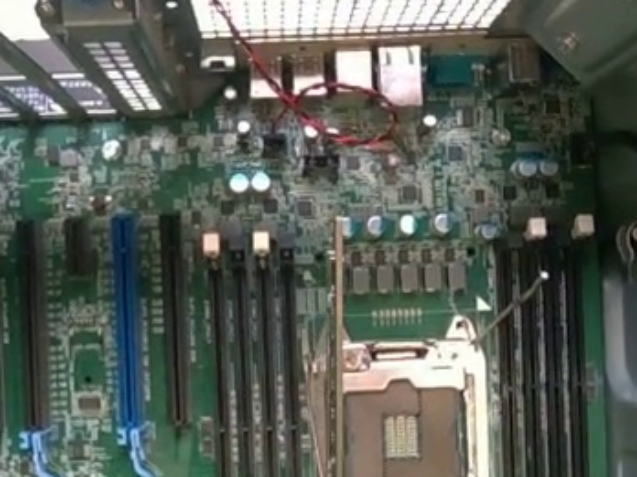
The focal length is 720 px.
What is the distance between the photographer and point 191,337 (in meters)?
0.312

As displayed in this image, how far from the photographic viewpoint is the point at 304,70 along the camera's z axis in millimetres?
307

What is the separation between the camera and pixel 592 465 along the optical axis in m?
0.317

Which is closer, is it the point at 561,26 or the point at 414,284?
the point at 561,26

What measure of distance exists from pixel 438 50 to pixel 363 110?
1.59 inches

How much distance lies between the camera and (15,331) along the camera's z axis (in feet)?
1.011

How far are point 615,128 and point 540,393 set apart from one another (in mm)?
118

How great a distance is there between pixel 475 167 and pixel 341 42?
8.3 centimetres

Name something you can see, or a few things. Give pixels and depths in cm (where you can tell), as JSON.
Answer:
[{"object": "socket", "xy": [409, 432], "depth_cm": 31.3}, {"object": "ram", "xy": [339, 395]}]

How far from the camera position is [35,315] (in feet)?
1.000

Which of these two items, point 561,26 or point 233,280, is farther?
point 233,280

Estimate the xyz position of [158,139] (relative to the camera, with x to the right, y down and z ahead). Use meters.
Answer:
(-0.071, -0.043, 0.319)

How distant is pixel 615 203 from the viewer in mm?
313

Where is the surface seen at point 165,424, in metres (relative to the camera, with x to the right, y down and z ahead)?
(-0.067, 0.082, 0.308)

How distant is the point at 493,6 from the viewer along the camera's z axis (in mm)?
269

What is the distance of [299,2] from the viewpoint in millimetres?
254

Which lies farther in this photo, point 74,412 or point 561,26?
point 74,412

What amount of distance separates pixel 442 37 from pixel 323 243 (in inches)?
3.85
